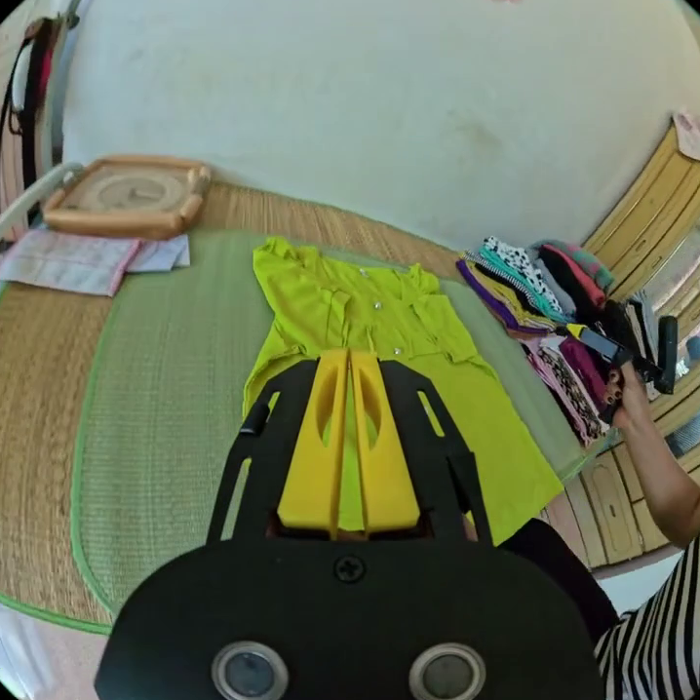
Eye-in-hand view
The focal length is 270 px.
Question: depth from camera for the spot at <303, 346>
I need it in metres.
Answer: 0.440 m

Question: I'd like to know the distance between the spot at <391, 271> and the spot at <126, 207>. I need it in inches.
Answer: 26.4 in

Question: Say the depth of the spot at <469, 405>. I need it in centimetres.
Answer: 53.6 cm

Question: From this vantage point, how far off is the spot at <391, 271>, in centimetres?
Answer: 70.3 cm

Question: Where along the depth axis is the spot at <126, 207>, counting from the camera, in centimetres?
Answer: 44.2 cm

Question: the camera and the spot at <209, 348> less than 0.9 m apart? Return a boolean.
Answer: true

